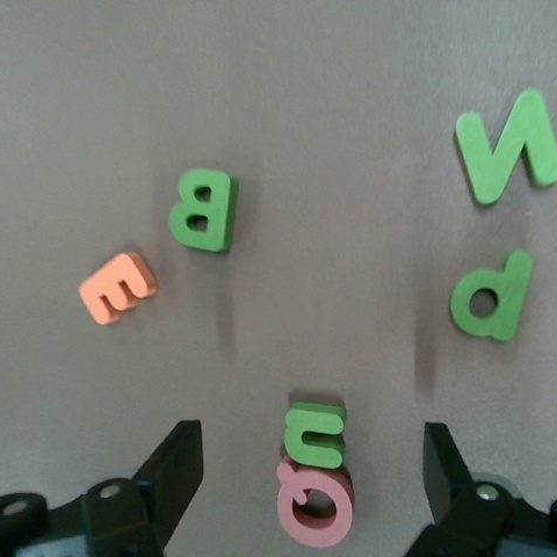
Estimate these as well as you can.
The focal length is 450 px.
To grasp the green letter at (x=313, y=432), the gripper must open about 0.024 meters.
